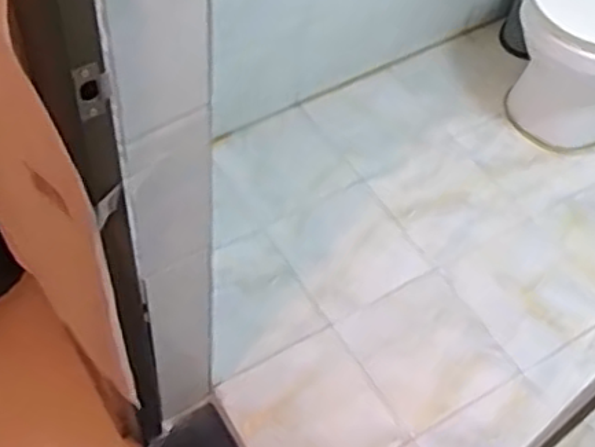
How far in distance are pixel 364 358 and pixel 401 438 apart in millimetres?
255

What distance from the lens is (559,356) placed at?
5.861 feet

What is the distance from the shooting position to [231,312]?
1837 mm

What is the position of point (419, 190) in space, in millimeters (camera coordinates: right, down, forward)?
(333, -91, 2148)

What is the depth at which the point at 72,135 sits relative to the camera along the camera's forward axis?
76.9 cm

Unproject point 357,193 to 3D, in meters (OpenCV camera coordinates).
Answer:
(0.161, -0.082, 2.093)

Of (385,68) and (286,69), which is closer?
(286,69)

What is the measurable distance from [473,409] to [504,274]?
37.9cm

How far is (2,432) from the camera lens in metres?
1.742

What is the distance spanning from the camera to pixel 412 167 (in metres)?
2.191

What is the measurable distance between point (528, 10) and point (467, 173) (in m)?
0.459

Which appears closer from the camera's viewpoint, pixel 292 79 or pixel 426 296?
pixel 426 296

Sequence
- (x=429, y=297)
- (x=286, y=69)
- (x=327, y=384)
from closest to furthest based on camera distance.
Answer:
(x=327, y=384), (x=429, y=297), (x=286, y=69)

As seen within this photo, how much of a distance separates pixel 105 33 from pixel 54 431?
128.5 cm

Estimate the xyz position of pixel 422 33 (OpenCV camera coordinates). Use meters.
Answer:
(0.369, -0.562, 2.311)

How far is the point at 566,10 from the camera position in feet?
6.536

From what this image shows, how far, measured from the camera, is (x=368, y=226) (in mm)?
2002

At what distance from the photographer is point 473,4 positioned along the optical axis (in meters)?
2.337

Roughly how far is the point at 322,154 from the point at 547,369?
0.794m

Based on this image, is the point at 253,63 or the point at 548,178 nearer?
the point at 253,63

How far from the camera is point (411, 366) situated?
72.51 inches

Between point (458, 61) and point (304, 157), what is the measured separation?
2.056 feet

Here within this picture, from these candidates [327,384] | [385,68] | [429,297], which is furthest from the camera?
[385,68]
